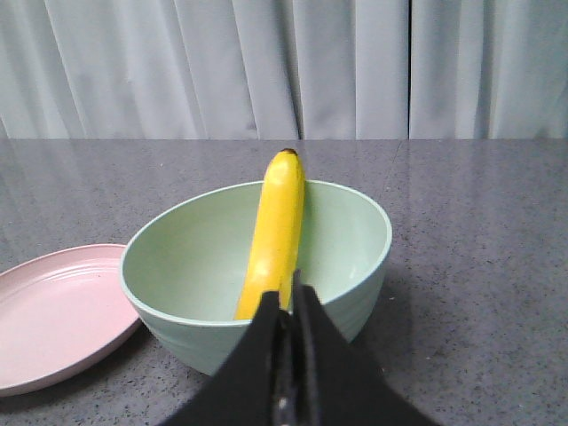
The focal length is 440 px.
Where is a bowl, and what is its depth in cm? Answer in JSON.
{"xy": [184, 262], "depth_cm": 38.6}
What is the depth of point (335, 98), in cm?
77.0
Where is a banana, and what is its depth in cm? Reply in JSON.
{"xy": [272, 256], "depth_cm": 35.3}
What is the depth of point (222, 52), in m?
0.790
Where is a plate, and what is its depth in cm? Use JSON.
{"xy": [67, 314], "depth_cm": 42.2}
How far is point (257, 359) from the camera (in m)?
0.080
